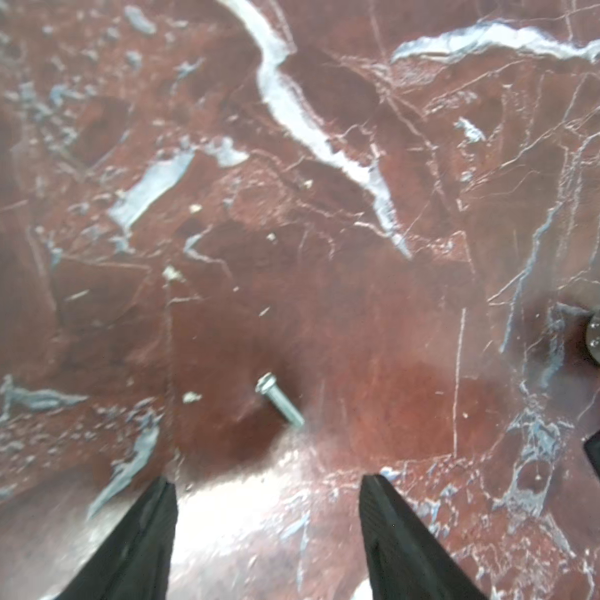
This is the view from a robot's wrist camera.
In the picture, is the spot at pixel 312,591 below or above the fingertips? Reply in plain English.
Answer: In the picture, the spot at pixel 312,591 is below the fingertips.
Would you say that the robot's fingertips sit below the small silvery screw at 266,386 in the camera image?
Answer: Yes.
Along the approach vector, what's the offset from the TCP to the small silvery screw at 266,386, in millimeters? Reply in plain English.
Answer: In the gripper's forward direction, the gap from the tips to the small silvery screw at 266,386 measures 30 mm.
